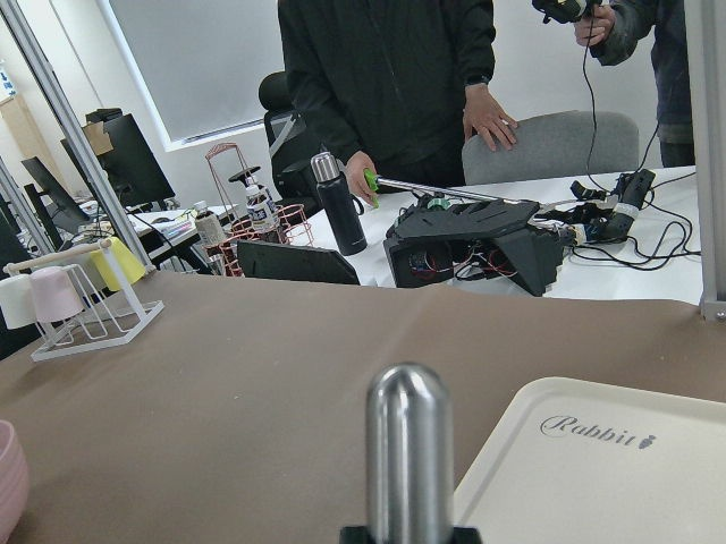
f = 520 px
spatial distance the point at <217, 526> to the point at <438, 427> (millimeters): 436
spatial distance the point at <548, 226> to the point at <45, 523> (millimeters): 788
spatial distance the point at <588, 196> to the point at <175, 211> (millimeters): 1948
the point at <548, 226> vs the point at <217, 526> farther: point at <548, 226>
